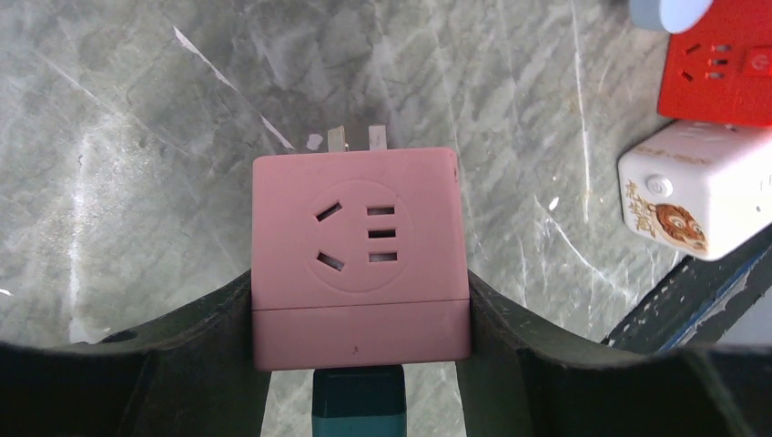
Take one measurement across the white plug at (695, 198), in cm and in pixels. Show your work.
Actual size ≈ 7.5 cm
Opposite edges: (695, 122), (695, 256)
Size in pixels = 256 - 122 = 134 px
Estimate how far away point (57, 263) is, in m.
0.144
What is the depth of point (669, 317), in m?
0.313
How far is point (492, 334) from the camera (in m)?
0.089
